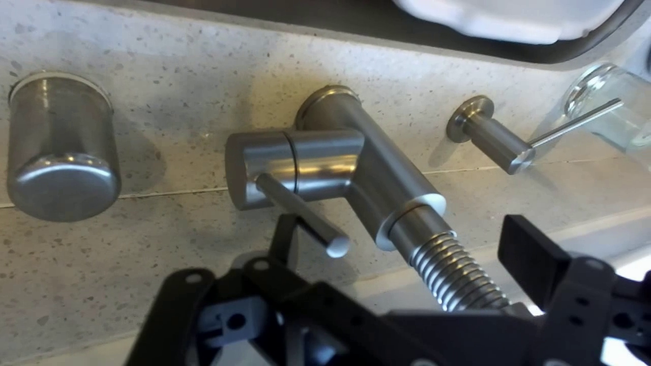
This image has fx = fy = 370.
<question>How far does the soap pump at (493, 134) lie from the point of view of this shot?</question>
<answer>about 33.6 centimetres</answer>
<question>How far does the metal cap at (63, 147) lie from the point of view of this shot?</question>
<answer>about 15.9 centimetres</answer>
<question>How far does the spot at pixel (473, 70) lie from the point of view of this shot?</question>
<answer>about 32.3 centimetres</answer>
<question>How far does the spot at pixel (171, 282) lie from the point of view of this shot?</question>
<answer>about 10.5 centimetres</answer>
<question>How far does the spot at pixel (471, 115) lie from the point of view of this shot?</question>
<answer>about 35.6 centimetres</answer>
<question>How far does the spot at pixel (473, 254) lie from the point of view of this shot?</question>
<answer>about 32.5 centimetres</answer>
